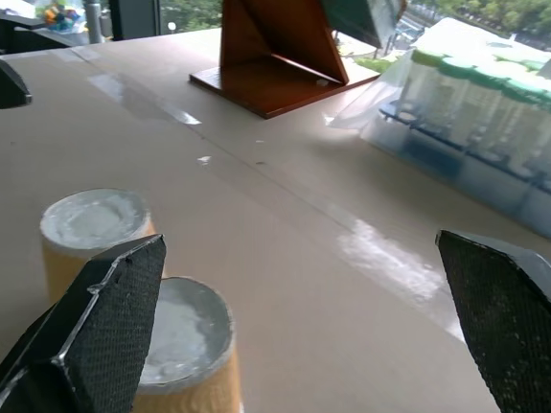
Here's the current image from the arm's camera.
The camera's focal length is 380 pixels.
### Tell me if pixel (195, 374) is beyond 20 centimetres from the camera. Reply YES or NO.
NO

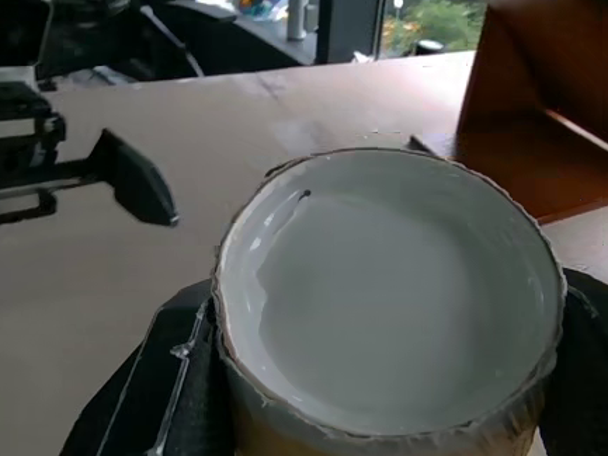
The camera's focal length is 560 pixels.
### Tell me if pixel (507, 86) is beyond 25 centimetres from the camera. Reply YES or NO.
YES

